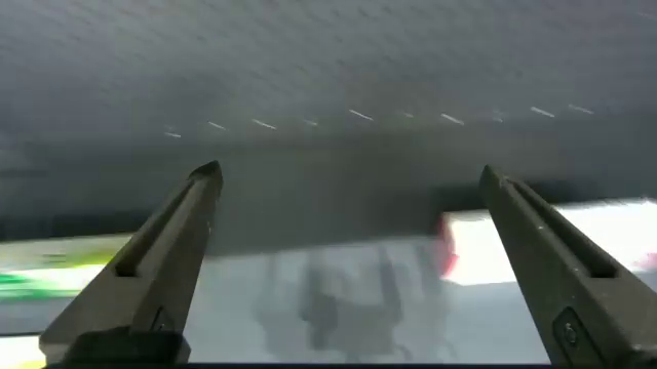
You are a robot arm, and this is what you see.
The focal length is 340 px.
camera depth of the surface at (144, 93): 39.8 cm
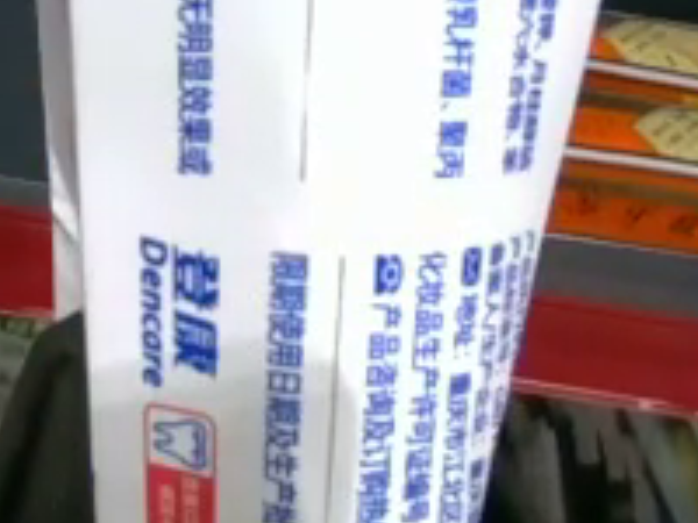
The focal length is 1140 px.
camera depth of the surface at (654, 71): 46.5 cm
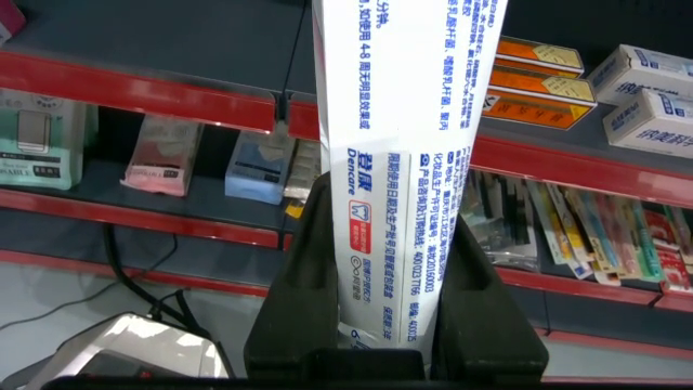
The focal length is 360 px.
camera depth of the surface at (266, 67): 37.8 cm
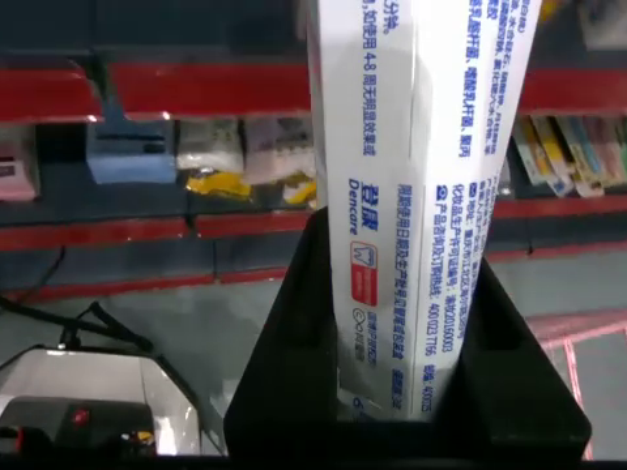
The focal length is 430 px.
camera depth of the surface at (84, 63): 28.4 cm
